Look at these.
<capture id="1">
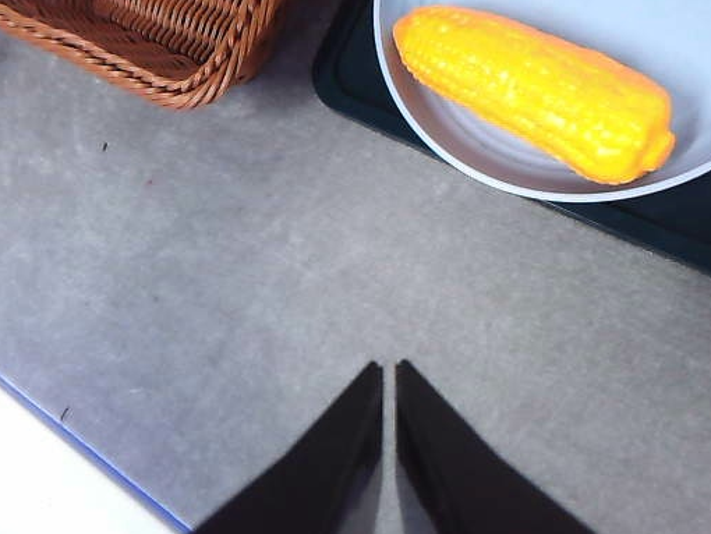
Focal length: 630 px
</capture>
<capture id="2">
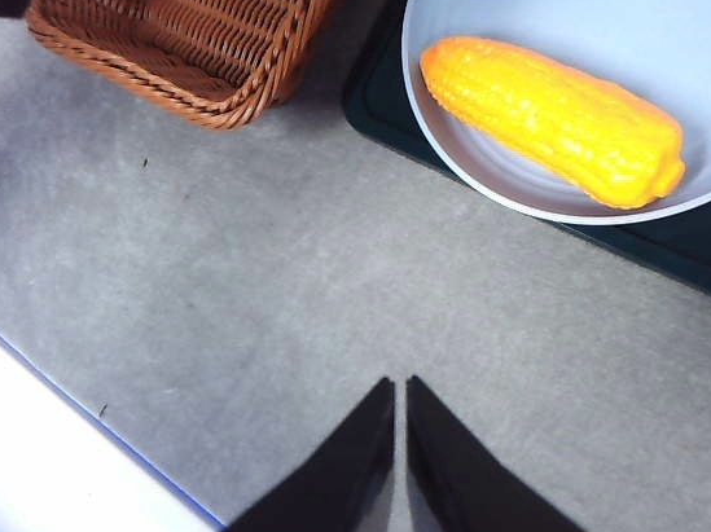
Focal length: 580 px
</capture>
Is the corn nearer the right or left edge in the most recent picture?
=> right
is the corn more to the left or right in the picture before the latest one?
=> right
